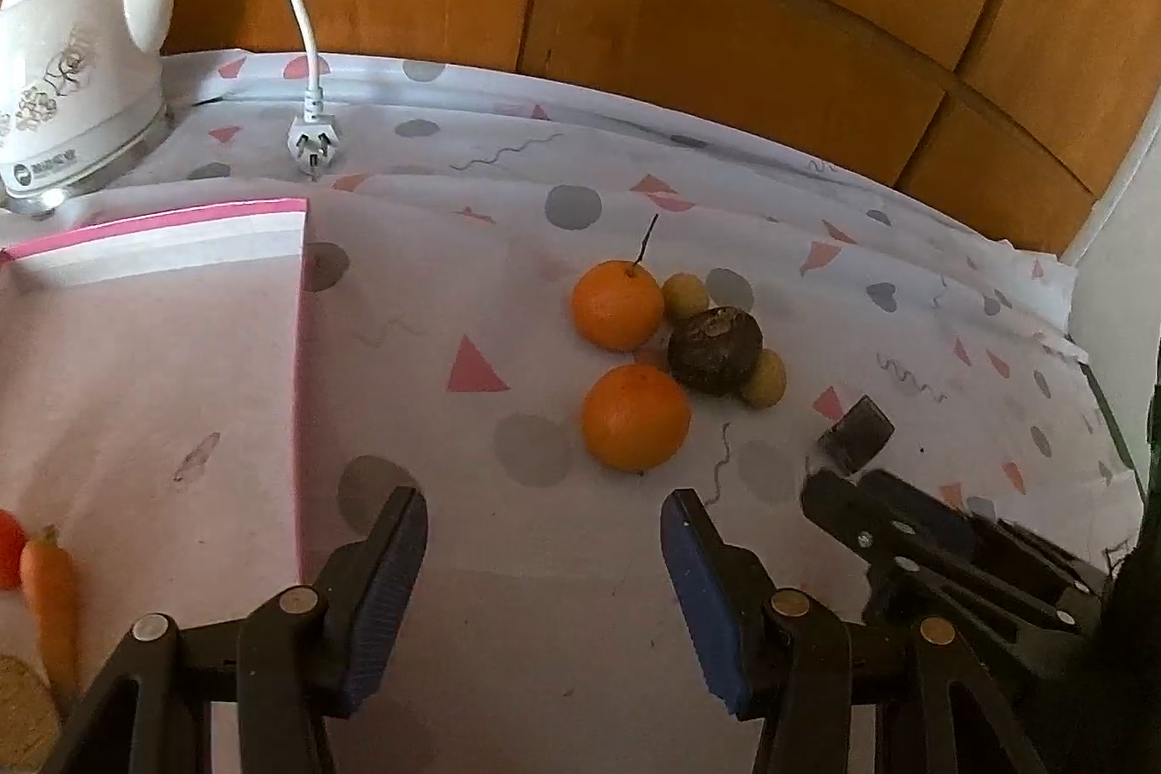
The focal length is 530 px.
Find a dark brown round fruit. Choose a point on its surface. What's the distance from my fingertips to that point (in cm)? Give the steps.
Where the fingertips would meet: at (540, 494), depth ≈ 13.1 cm
Dark brown round fruit: at (715, 347), depth ≈ 21.6 cm
Forward = object depth - fingertip depth = 21.6 - 13.1 = 8.5 cm
Right of the fingertips ≈ 7.4 cm
Down from the fingertips ≈ -3.9 cm
Straight-line distance = sqrt(forward^2 + right^2 + down^2) = sqrt(8.5^2 + 7.4^2 + (-3.9)^2) = 11.9 cm
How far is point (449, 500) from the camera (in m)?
0.17
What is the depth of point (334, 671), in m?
0.06
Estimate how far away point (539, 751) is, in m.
0.12
